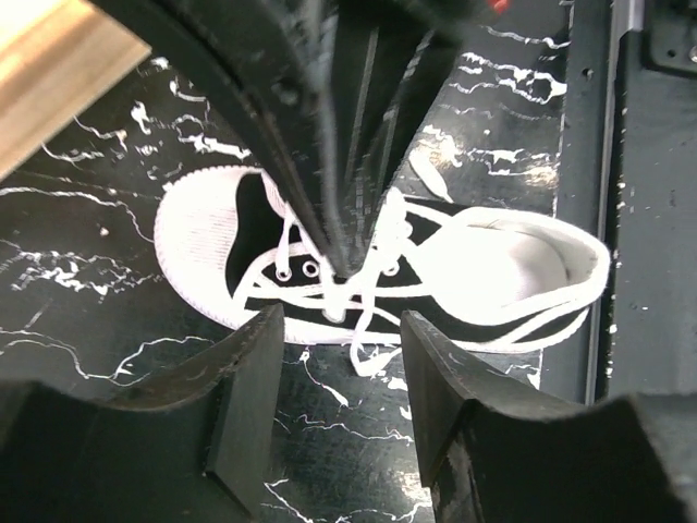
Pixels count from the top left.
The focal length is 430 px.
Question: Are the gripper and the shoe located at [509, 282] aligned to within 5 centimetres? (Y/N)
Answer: N.

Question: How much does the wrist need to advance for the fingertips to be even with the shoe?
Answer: Around 6.8 centimetres.

